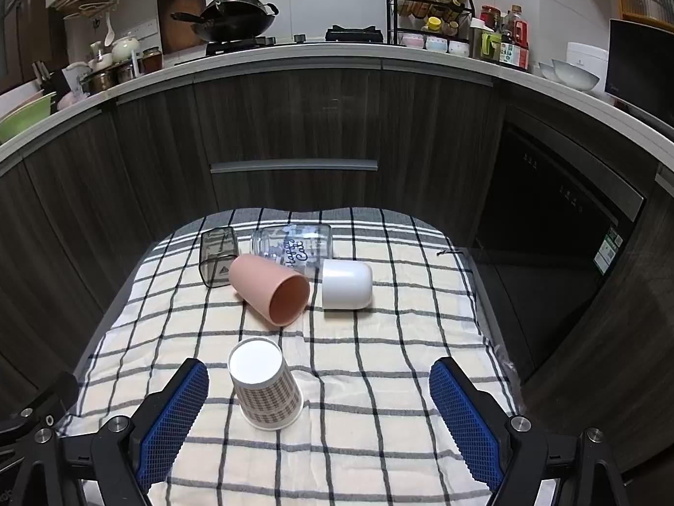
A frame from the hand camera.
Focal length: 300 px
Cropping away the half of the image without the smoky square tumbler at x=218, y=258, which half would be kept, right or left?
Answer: left
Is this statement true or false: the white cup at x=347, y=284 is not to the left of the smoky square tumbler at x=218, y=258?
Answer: true
